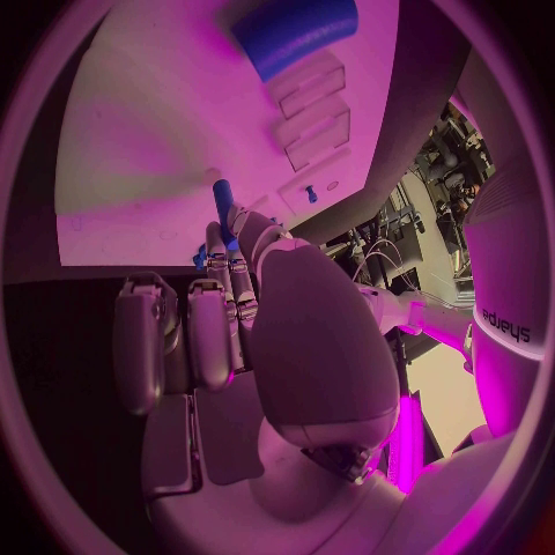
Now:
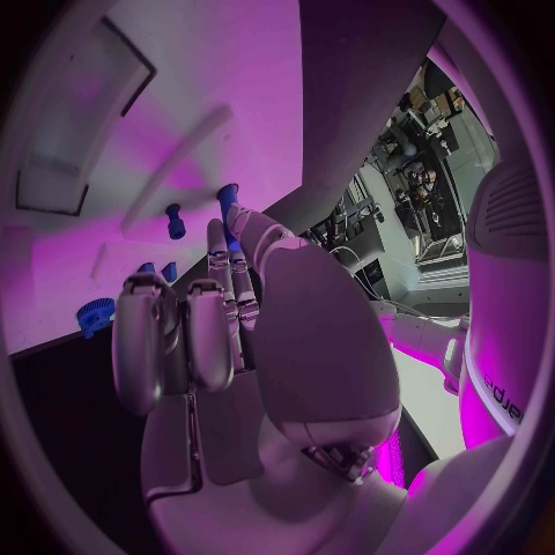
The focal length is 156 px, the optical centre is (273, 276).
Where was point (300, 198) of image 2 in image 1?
[358, 197]
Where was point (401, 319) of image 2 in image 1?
[430, 307]
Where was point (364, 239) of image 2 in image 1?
[404, 247]
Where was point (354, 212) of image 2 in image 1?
[395, 218]
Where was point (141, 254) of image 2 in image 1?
[274, 211]
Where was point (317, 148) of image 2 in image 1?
[375, 167]
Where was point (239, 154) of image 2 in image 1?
[343, 168]
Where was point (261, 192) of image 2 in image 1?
[342, 190]
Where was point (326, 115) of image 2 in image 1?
[383, 151]
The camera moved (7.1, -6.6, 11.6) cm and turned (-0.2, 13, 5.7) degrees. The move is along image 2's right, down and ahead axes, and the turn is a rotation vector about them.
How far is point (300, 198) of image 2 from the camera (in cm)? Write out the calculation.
Same point in image 1: (358, 197)
Lens distortion: too large to triangulate
Estimated depth: about 27.1 cm
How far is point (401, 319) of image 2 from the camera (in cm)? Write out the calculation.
Same point in image 1: (430, 307)
Lens distortion: too large to triangulate
Estimated depth: about 33.9 cm
